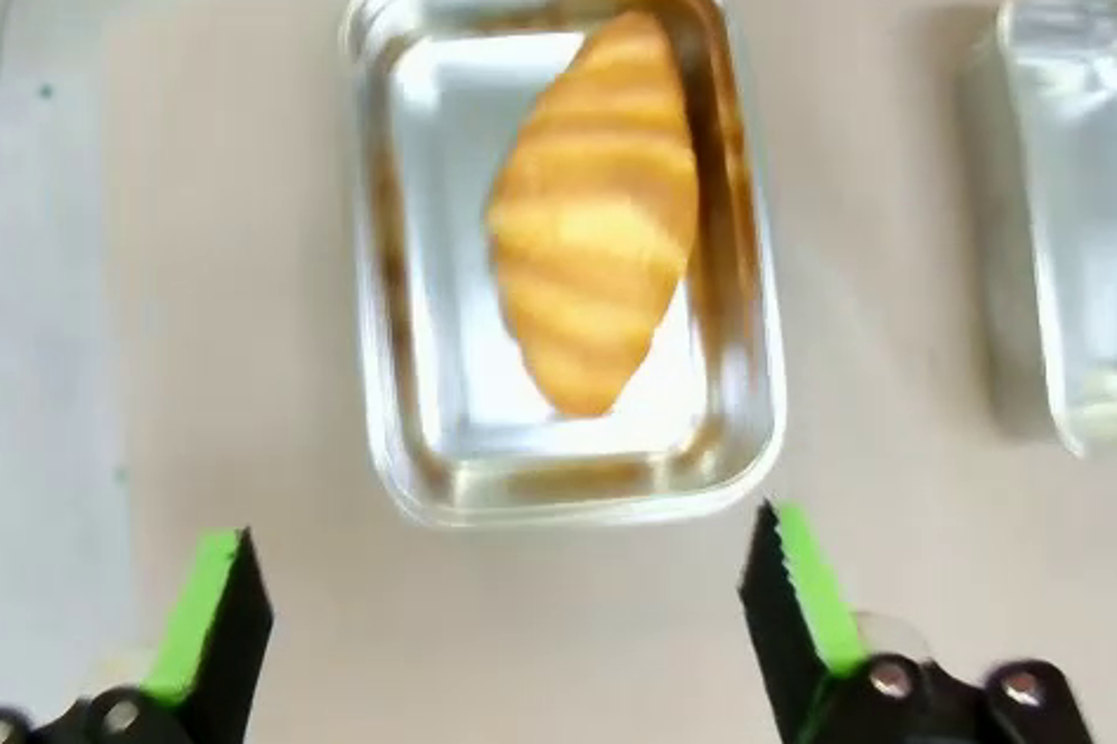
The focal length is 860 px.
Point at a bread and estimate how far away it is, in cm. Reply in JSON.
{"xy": [596, 211], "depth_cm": 26.3}
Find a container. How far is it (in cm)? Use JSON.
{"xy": [376, 180], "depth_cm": 27.4}
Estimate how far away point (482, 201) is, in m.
0.310
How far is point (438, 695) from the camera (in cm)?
30.8
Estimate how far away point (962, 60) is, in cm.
30.6
